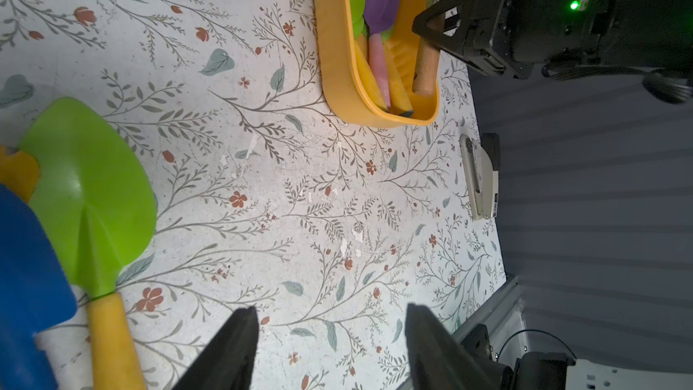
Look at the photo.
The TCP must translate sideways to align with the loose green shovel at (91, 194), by 0.145 metres to the left.
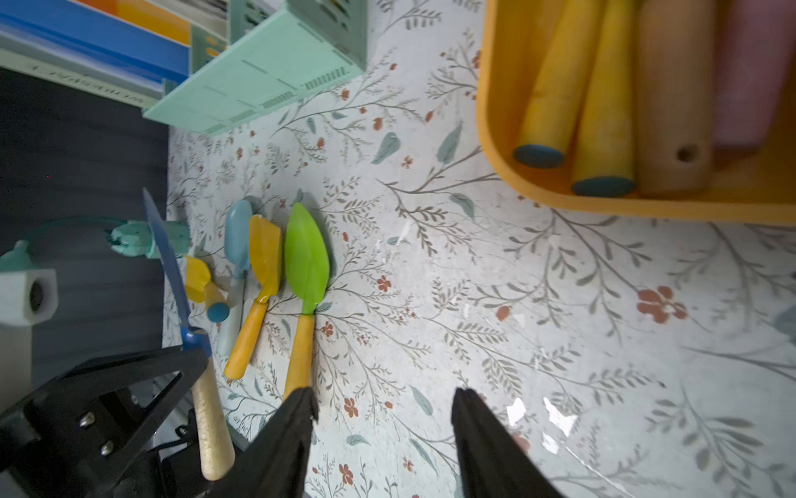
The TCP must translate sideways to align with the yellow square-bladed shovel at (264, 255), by 0.142 metres to the left.
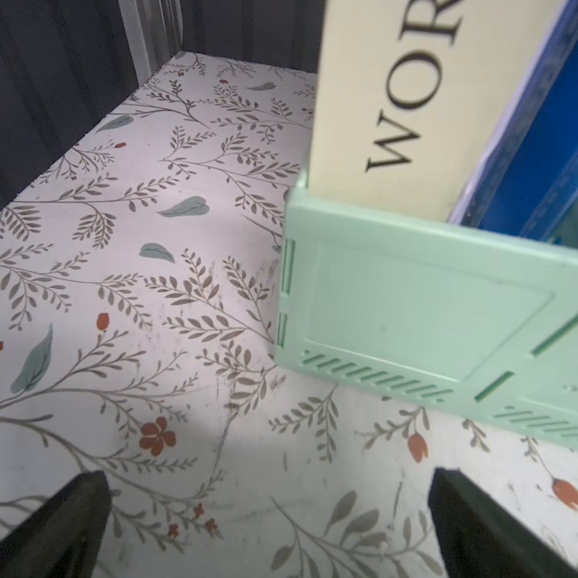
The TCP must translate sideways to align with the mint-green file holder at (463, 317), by 0.055 metres to the right.
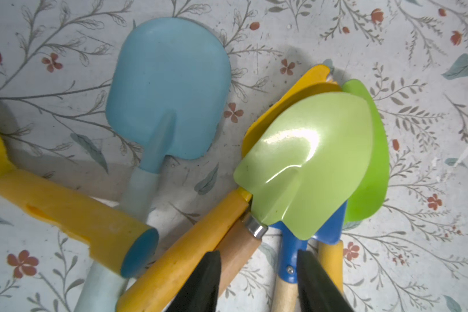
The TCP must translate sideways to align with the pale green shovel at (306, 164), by 0.034 metres to the right.
